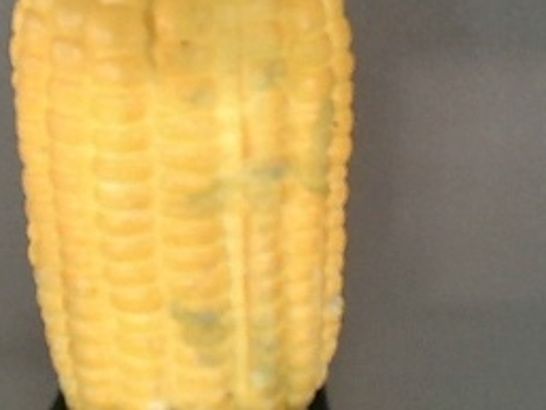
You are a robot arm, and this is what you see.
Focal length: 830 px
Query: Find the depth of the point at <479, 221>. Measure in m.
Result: 0.161
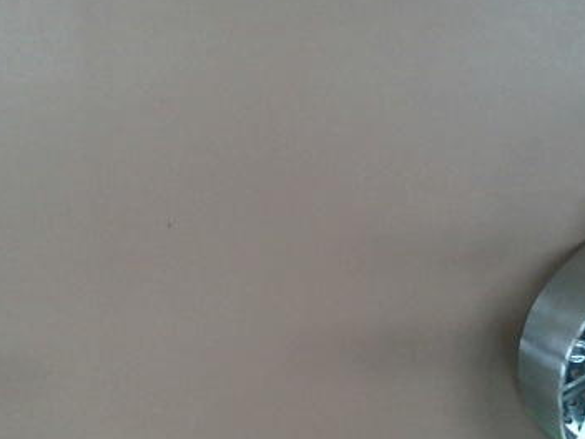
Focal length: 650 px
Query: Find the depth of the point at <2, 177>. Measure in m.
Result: 0.510
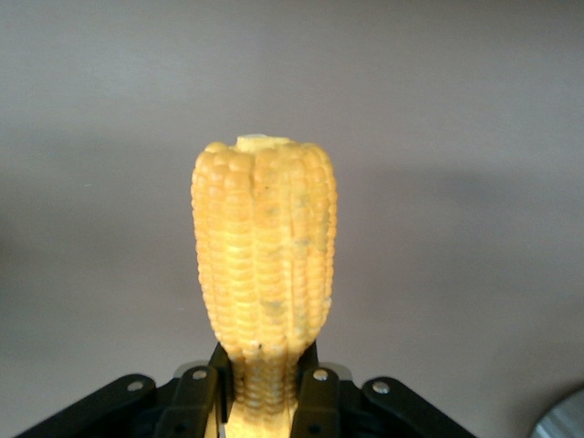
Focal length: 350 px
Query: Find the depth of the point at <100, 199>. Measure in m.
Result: 0.380
